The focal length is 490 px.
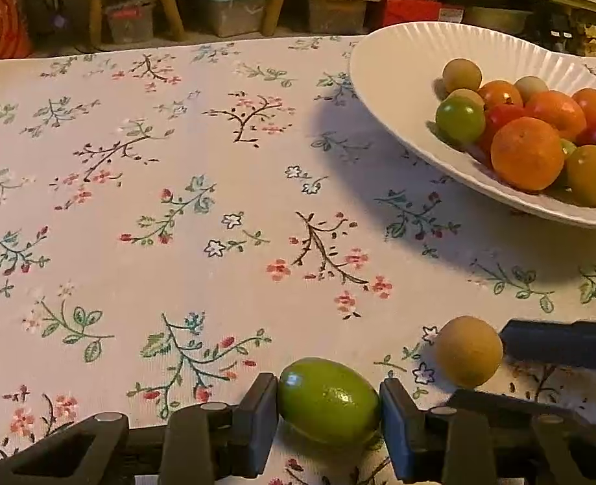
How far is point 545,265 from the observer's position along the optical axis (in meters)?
0.22

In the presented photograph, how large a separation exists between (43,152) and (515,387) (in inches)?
11.10

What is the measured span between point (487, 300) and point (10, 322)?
211 millimetres

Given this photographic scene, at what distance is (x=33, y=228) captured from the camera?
22.0 cm

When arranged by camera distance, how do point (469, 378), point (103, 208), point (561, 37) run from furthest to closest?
point (561, 37), point (103, 208), point (469, 378)

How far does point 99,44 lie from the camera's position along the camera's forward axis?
1081mm

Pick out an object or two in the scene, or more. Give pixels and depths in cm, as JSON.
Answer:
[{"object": "green lime", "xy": [329, 403], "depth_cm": 14.0}, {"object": "tablecloth", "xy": [115, 195], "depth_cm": 23.5}, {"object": "white bowl", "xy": [511, 52], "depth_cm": 31.2}]

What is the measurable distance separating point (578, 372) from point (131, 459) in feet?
0.58

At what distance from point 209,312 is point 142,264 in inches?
1.62

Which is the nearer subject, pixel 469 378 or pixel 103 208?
pixel 469 378

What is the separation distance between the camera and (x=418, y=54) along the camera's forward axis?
0.29 metres

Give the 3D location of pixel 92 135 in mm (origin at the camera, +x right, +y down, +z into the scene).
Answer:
(-126, -66, 272)

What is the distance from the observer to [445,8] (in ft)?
3.61

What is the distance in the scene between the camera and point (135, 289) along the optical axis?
0.20 meters

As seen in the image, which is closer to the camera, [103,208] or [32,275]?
[32,275]

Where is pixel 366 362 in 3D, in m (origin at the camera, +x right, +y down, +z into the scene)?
(0.026, 0.046, 0.181)

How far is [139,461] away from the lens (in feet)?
0.30

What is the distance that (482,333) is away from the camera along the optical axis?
0.17 meters
